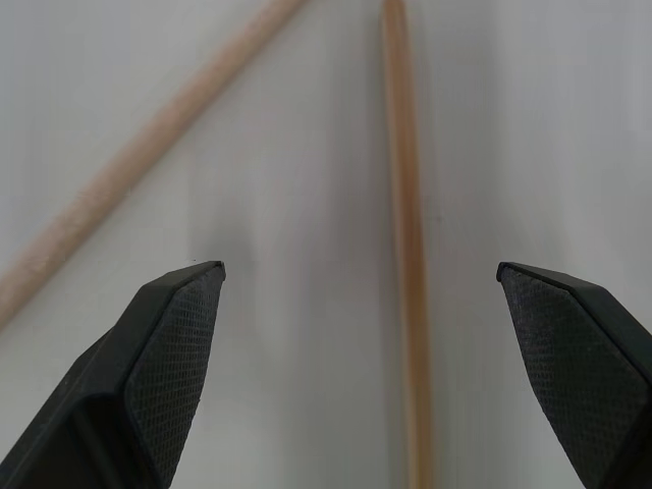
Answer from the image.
checking depth order, pixel (x=110, y=338) or pixel (x=380, y=147) nearer the camera? Format: JSON
Answer:
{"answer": "pixel (x=110, y=338)"}
How far away does pixel (x=225, y=243) sit from the point where this was shot in centimetres? Format: JSON
Answer:
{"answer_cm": 11.3}
Is pixel (x=137, y=168) more distant from the camera than 6.7 centimeters? Format: JSON
Answer:
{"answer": true}
